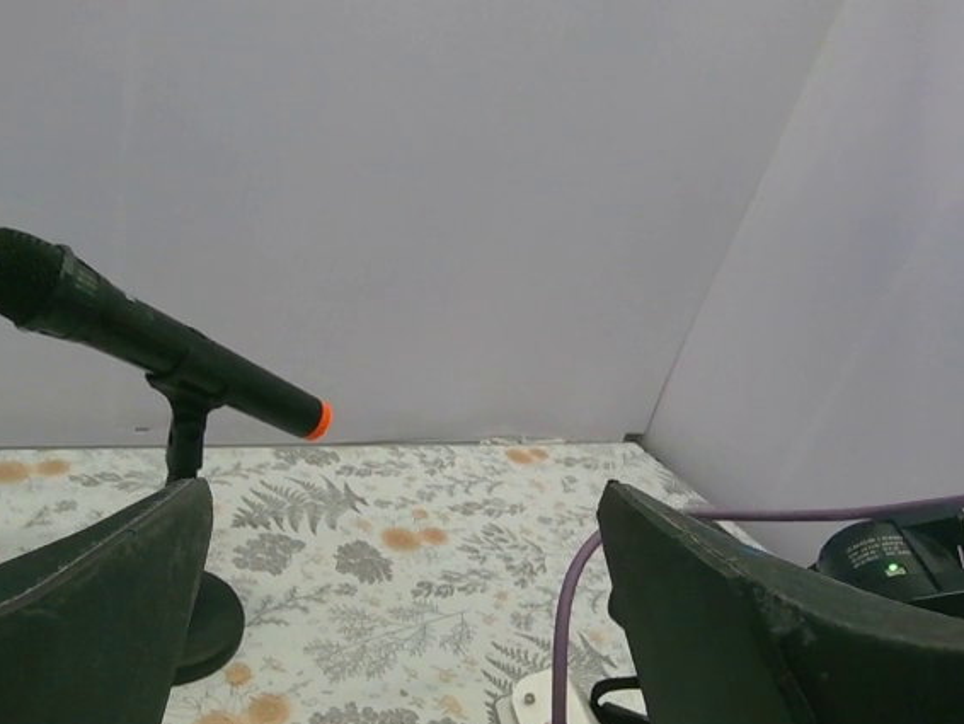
How far forward, along the gripper's axis, is the round-based stand at x=215, y=631 from the tips of the jaws? Give it in millimeters. Leave out the unit. 116
How much lateral travel brings the tool tip in line with the round-based stand at x=215, y=631? Give it in millimeters. Leave out the unit. Use signs: + is right. -150
